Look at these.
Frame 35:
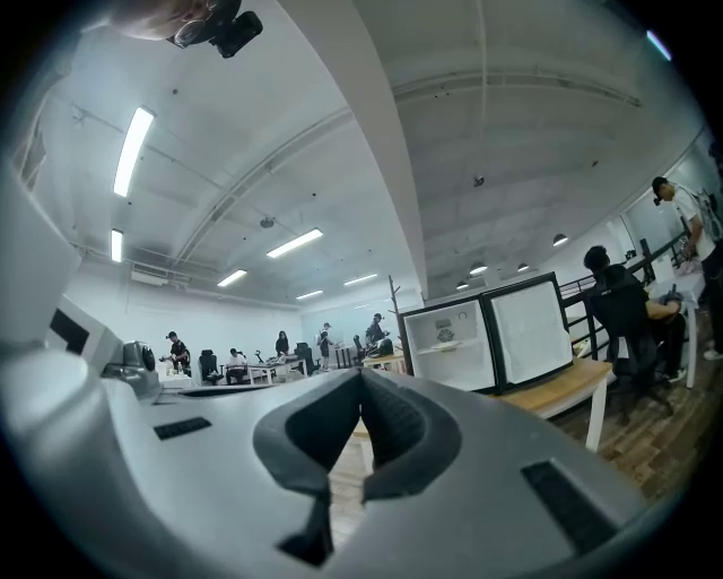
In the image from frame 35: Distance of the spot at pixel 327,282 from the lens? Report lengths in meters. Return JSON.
{"answer_m": 5.82}
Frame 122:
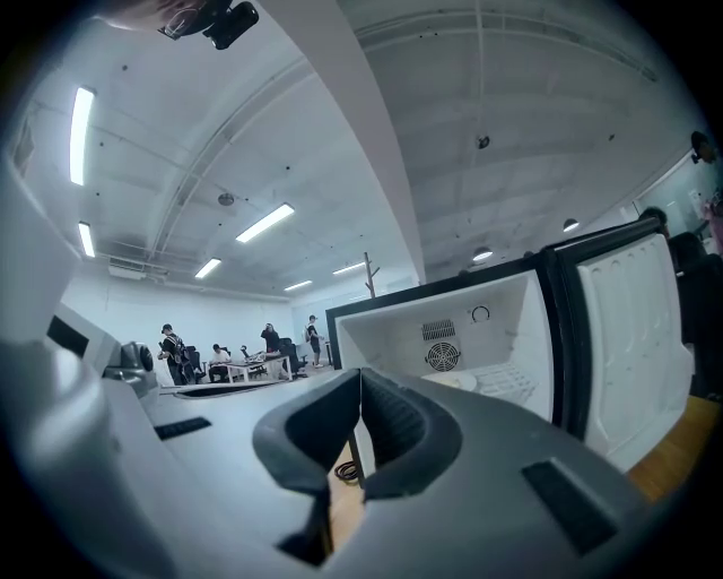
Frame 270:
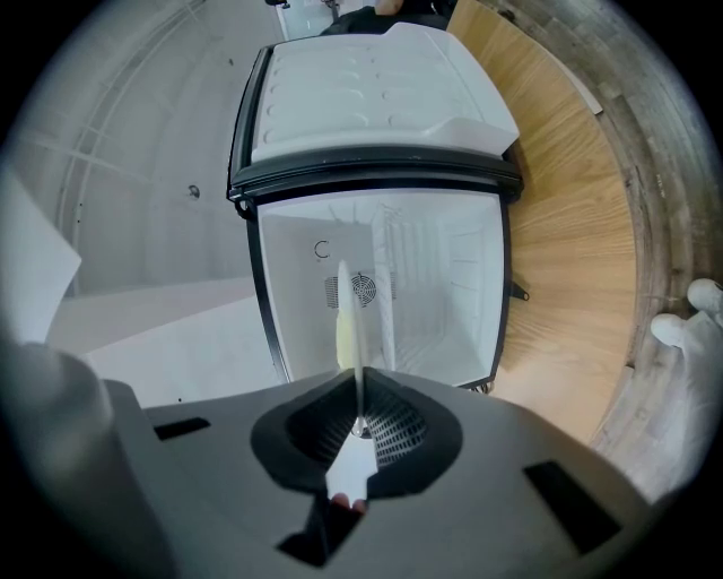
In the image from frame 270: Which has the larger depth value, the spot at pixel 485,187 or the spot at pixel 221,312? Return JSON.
{"answer": "spot at pixel 221,312"}
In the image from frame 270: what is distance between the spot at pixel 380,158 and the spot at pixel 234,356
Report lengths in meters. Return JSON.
{"answer_m": 3.66}
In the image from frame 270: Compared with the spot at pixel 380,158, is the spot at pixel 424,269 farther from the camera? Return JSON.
{"answer": true}
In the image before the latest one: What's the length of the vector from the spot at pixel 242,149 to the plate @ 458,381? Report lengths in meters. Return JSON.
{"answer_m": 2.90}
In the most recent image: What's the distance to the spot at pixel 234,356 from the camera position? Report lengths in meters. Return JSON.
{"answer_m": 2.58}
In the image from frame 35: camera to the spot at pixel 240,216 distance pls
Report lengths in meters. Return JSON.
{"answer_m": 2.57}
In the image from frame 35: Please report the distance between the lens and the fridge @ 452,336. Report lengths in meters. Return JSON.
{"answer_m": 0.88}
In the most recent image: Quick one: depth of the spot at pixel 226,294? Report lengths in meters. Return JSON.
{"answer_m": 1.18}
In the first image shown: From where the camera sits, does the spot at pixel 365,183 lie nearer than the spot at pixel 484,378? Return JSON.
{"answer": false}
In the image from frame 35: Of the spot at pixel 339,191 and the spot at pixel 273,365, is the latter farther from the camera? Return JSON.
{"answer": true}
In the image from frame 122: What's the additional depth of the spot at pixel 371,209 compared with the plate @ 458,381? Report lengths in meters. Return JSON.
{"answer_m": 3.01}
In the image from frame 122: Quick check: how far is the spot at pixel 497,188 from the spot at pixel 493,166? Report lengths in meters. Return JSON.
{"answer_m": 0.72}
